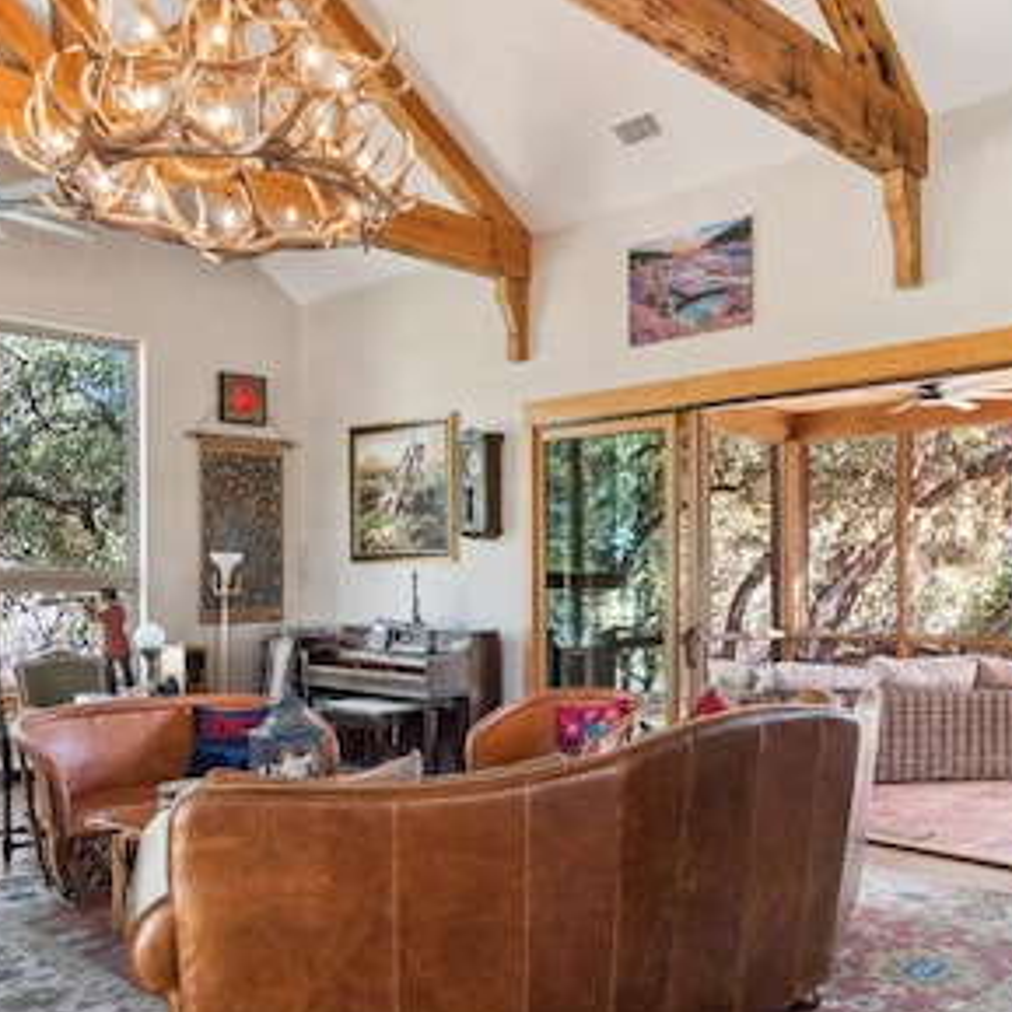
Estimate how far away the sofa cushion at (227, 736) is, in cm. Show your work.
Edge pixels: (191, 716), (267, 716)
True size ≈ 32.4 cm
Size in pixels = 267 - 191 = 76 px
Focal length ≈ 1120 px
Depth = focal length × true size / size in pixels = 1120 × 32.4 / 76 = 477.5 cm
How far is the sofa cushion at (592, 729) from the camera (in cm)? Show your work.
Edge pixels: (553, 715), (631, 715)
True size ≈ 31.6 cm
Size in pixels = 631 - 553 = 78 px
Depth = focal length × true size / size in pixels = 1120 × 31.6 / 78 = 453.7 cm
